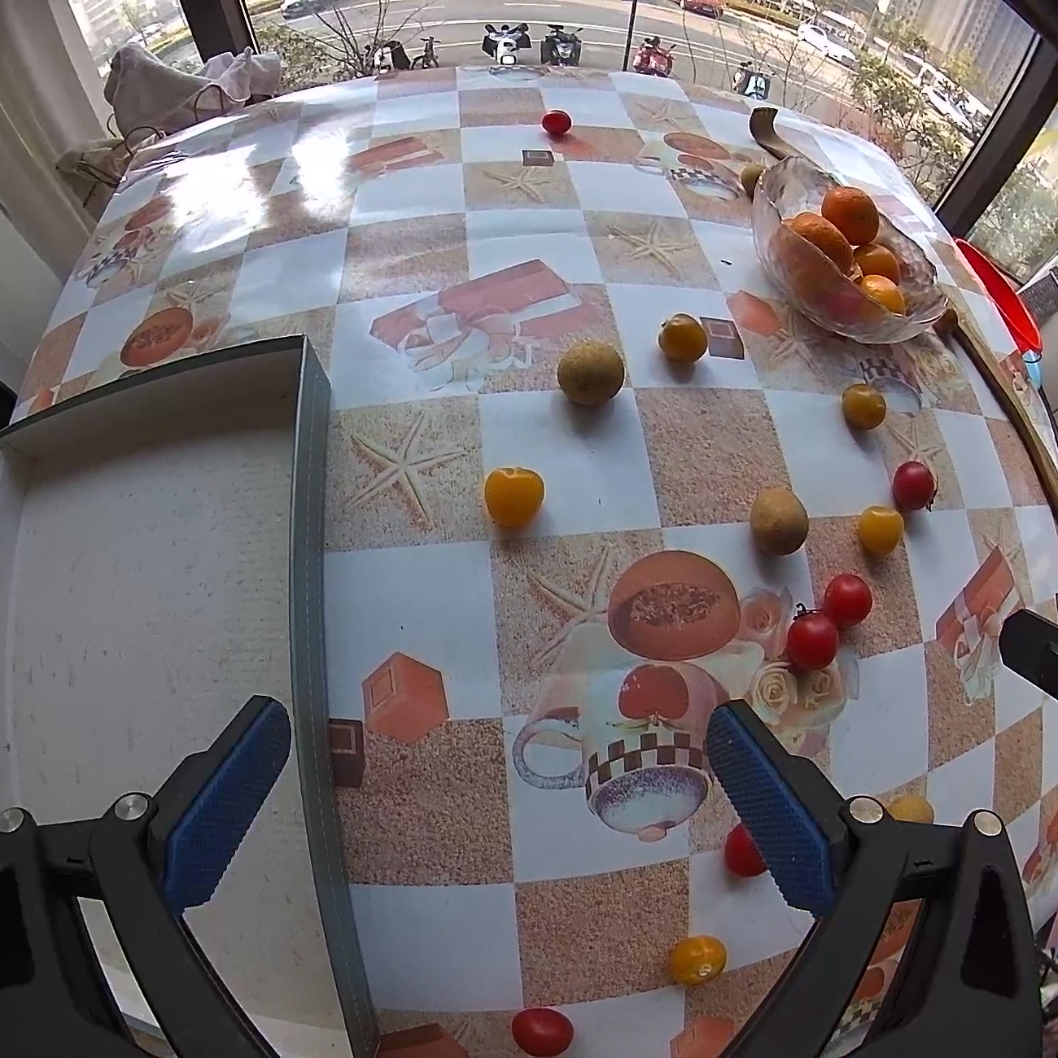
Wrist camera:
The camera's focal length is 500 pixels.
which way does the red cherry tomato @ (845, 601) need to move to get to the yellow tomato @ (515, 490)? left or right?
left
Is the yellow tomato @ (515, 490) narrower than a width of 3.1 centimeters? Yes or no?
Yes
